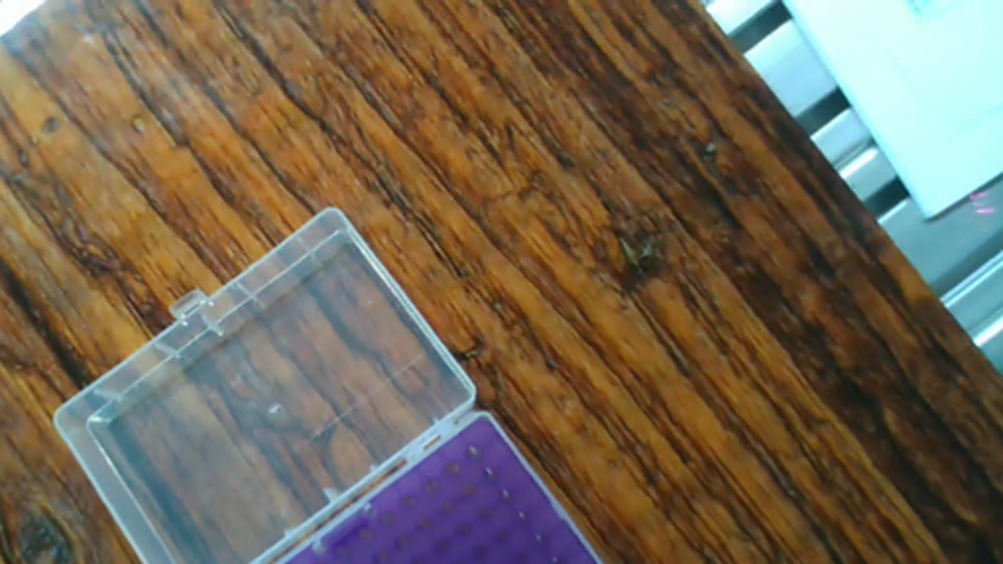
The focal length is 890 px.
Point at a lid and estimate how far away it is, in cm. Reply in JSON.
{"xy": [236, 431], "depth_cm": 33.4}
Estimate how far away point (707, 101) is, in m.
0.33
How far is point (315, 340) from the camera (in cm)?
33.4
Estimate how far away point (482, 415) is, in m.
0.29
